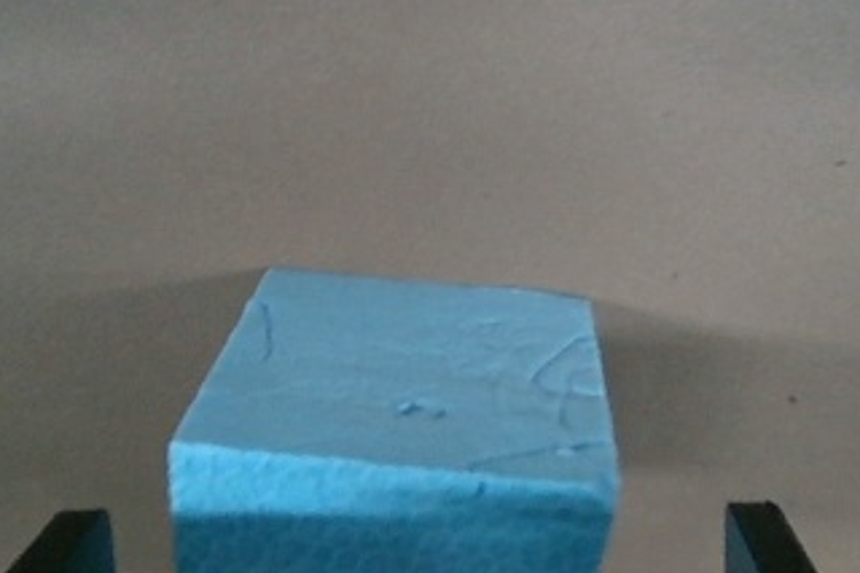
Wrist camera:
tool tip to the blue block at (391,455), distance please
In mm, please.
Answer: 38
